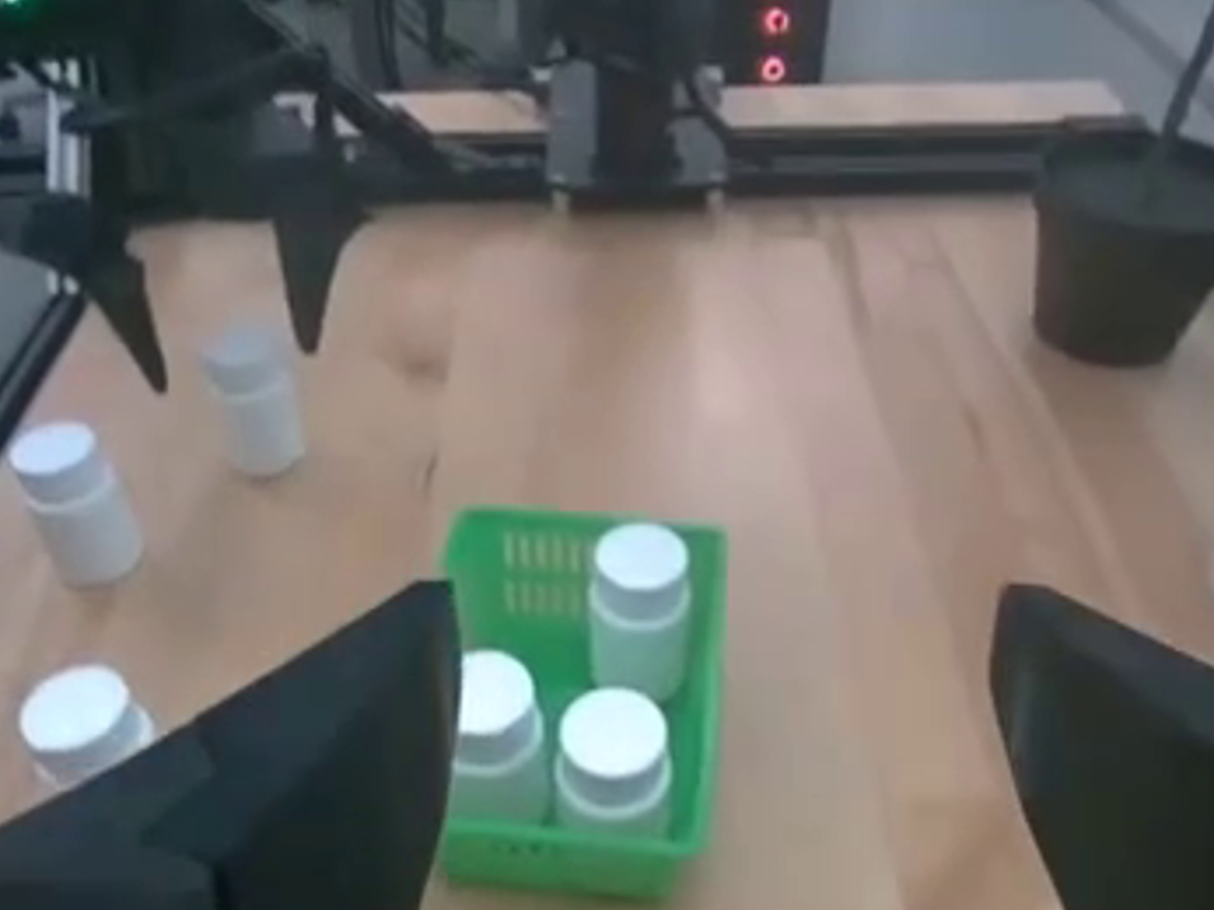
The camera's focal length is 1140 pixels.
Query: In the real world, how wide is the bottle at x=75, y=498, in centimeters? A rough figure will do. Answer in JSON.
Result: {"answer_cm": 4}
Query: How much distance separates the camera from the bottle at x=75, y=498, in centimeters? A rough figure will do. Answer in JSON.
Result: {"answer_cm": 50}
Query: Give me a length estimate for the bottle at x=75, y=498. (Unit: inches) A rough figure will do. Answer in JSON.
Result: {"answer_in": 3}
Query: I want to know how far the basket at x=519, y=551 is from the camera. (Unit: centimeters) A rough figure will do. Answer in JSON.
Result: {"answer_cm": 49}
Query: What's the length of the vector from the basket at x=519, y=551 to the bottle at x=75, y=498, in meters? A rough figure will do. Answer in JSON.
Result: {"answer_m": 0.20}
